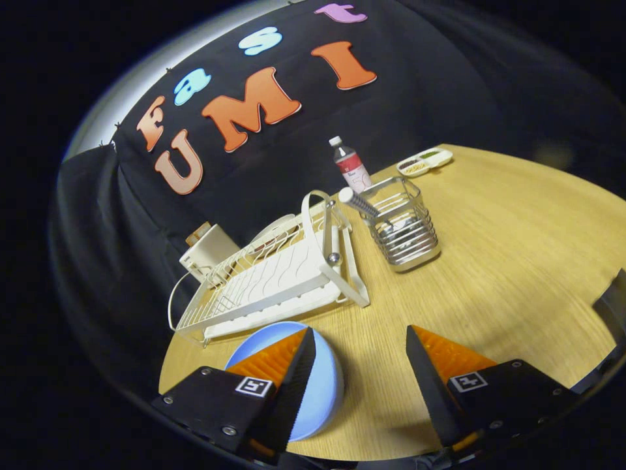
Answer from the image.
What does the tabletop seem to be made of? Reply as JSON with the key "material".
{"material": "wood"}

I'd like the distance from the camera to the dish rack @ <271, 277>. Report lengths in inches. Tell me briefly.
The camera is 17.3 inches from the dish rack @ <271, 277>.

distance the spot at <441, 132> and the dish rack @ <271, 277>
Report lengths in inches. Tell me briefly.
The distance is about 31.5 inches.

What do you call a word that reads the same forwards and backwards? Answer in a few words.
A palindrome

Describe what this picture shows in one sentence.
A two-fingered gripper reaches over a table holding a blue round object, a white dish rack, a metal wire basket and a bottle, with colourful letters on a black curtain behind.

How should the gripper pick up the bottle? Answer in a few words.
Grip its sides gently, keeping it upright.

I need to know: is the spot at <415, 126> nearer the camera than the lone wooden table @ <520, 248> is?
no

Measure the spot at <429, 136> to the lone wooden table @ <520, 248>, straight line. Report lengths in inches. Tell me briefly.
Looks like 26.7 inches.

